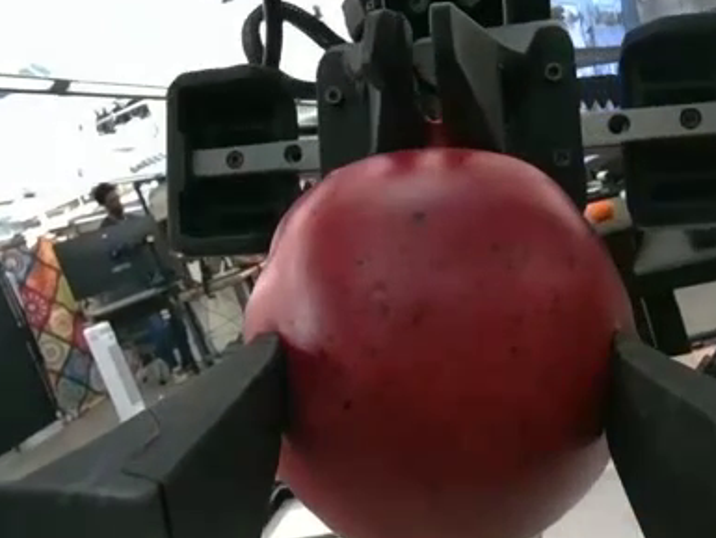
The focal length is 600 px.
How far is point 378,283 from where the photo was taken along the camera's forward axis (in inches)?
3.81

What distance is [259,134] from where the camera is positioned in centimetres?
20.3

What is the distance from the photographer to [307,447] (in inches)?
3.93

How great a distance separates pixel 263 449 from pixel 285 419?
0.011m

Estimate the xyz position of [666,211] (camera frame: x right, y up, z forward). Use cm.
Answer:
(9.3, 1.7, 17.6)

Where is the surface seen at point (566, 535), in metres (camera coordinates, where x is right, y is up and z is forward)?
(0.182, -0.231, 0.518)

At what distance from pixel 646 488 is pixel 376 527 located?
4.3cm

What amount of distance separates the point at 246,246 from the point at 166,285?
423.5 cm

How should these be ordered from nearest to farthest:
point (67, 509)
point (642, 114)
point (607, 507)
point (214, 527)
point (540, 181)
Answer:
point (67, 509)
point (214, 527)
point (540, 181)
point (642, 114)
point (607, 507)

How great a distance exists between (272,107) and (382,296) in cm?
12.3

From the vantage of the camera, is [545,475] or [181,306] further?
[181,306]

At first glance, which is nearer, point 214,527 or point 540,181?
point 214,527

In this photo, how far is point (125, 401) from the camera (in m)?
3.754

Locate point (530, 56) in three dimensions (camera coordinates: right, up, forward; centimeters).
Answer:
(5.4, 6.5, 18.2)

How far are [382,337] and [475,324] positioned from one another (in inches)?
0.58

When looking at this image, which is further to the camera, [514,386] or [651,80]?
[651,80]

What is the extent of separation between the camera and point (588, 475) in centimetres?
10.2

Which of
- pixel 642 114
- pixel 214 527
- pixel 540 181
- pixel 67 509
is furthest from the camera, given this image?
pixel 642 114

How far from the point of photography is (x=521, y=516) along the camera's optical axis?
97 mm

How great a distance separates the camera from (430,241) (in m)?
0.098

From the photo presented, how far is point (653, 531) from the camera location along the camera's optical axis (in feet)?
0.279

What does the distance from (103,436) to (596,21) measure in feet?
4.368

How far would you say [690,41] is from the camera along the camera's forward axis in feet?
0.557
